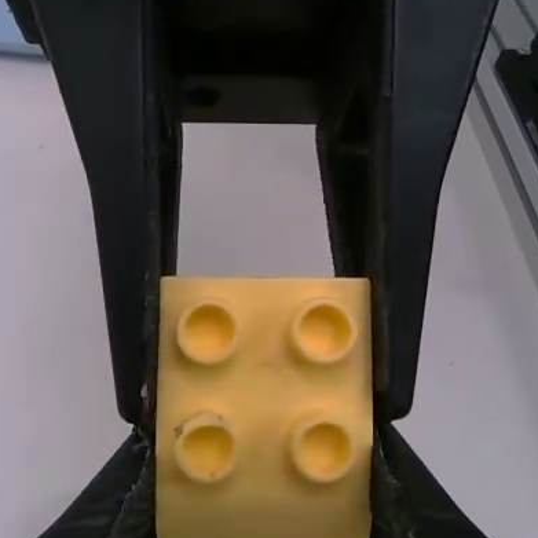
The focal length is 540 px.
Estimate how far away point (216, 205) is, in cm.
34.4
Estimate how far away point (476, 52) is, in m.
0.077
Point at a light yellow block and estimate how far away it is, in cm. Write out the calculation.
Location: (264, 413)
Edges: (157, 420), (370, 420)
Apparent span = 370 - 157 = 213 px
True span: about 3.1 cm
Distance = focal length * true span / apparent span = 540 * 3.1 / 213 = 7.9 cm
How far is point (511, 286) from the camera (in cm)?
33.7
